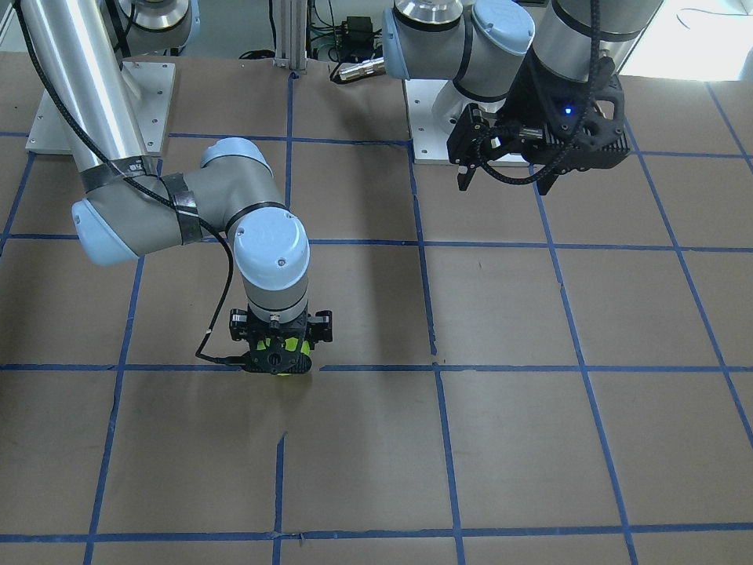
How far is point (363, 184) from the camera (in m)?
1.042
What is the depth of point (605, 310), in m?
0.934
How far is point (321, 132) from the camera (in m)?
1.102
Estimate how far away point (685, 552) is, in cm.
74.6
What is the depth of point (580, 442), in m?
0.818
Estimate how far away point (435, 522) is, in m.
0.751
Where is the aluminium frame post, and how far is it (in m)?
(292, 15), 1.087 m
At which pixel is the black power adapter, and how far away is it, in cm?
(359, 28), 221.8 cm
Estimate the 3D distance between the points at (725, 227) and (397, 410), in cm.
74.4
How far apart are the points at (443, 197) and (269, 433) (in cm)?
54.5
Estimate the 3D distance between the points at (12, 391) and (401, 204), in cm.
71.4
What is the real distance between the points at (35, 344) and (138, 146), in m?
0.441
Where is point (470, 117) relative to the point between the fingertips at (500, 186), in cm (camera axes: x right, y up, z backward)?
-5.7, 5.0, 9.0
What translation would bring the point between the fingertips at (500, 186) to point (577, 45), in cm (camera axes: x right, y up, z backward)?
0.0, 7.5, 19.3
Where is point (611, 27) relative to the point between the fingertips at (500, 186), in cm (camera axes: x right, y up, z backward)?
1.7, 7.9, 21.2
